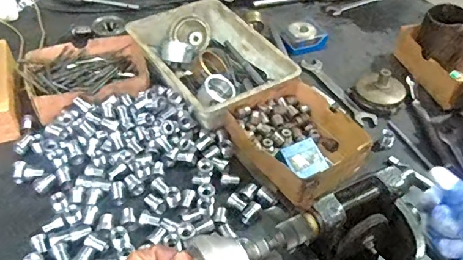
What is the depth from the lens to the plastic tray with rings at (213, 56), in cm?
68.8
